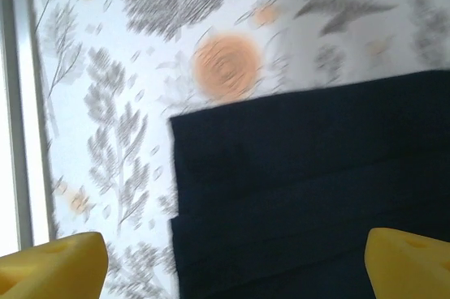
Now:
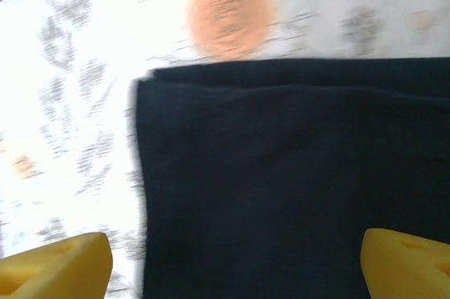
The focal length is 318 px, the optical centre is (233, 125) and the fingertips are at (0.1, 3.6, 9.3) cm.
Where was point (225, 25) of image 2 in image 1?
[223, 74]
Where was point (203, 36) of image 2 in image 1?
[208, 84]
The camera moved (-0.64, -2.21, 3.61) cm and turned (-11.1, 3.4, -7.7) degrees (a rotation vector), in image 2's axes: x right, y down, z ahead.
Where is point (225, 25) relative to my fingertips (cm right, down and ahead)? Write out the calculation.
Match in image 1: (223, 74)
Lens distortion: small
Without the rotation = (223, 74) rotated by (11.1, -3.4, 7.7) degrees = (215, 6)
Shift in y = 6 - 25 = -19 px
Pixels from centre = 6 - 125 = -119 px
Depth = (focal length × move down - pixels from centre × move ahead) / shift = (318 × (-2.21) - (-119) × 3.61) / (-19) = (-702.78 - (-429.59)) / (-19) = -273.19 / (-19) = 14.4 cm
Right of the camera = (x - centre x) × depth / focal length = (225 - 233) × 14.4 / 318 = -0.4 cm
Down from the camera = (y - centre y) × depth / focal length = (25 - 125) × 14.4 / 318 = -4.5 cm
From the fingertips = (right, down, depth) - fingertips = (-0.4, -4.5, 14.4) - (0.1, 3.6, 9.3) = (-0.5, -8.1, 5.1) cm
Between the fingers? no
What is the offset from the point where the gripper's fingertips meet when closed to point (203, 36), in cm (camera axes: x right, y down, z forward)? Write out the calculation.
Match in image 1: (208, 84)
Lens distortion: small
Without the rotation = (208, 84) rotated by (11.1, -3.4, 7.7) degrees = (198, 14)
Shift in y = 14 - 36 = -22 px
Pixels from centre = 14 - 125 = -111 px
Depth = (focal length × move down - pixels from centre × move ahead) / shift = (318 × (-2.21) - (-111) × 3.61) / (-22) = (-702.78 - (-400.71)) / (-22) = -302.07 / (-22) = 13.7 cm
Right of the camera = (x - centre x) × depth / focal length = (203 - 233) × 13.7 / 318 = -1.3 cm
Down from the camera = (y - centre y) × depth / focal length = (36 - 125) × 13.7 / 318 = -3.8 cm
From the fingertips = (right, down, depth) - fingertips = (-1.3, -3.8, 13.7) - (0.1, 3.6, 9.3) = (-1.4, -7.4, 4.4) cm
Between the fingers? no
